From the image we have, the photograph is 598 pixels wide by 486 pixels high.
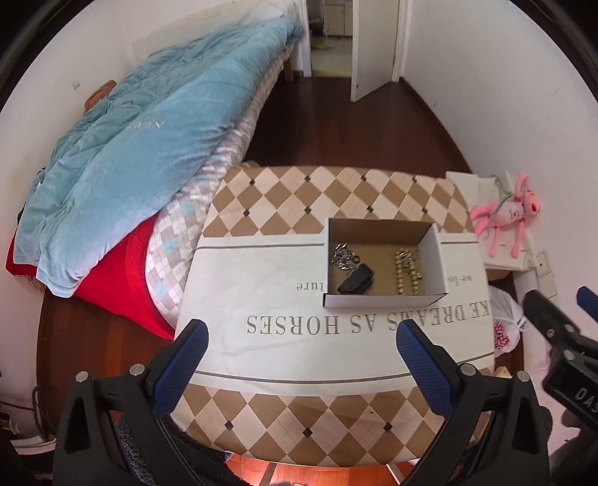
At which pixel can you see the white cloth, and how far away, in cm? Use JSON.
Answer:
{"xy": [262, 299], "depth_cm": 36.1}

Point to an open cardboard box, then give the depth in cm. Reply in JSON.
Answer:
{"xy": [435, 258], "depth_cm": 31.0}

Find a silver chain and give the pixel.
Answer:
[345, 255]

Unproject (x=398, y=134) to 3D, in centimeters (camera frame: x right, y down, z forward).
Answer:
(62.2, -76.1, 121.9)

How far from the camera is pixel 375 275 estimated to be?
36.5cm

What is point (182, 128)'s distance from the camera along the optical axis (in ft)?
1.271

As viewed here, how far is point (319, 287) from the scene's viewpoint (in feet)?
1.194

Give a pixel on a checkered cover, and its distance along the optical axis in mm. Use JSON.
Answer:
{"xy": [299, 191], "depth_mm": 456}

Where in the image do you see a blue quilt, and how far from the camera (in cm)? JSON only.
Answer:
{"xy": [131, 150], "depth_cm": 33.1}

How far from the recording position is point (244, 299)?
36.3 centimetres

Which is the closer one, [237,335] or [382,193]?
[237,335]

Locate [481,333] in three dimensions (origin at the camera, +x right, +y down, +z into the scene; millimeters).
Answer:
(324, 141, 296)

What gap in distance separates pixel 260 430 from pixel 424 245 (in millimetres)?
399

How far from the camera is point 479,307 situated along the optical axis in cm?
31.8

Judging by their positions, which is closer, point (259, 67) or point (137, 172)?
point (137, 172)

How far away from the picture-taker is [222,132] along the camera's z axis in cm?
49.6

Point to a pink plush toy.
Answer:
(505, 217)

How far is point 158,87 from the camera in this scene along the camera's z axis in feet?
2.386

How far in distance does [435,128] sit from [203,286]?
1.718 m

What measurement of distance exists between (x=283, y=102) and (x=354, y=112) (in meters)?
0.540

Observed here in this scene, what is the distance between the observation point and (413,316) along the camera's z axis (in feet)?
1.078

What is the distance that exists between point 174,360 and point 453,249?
1.511ft

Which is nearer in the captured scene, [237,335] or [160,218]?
[237,335]
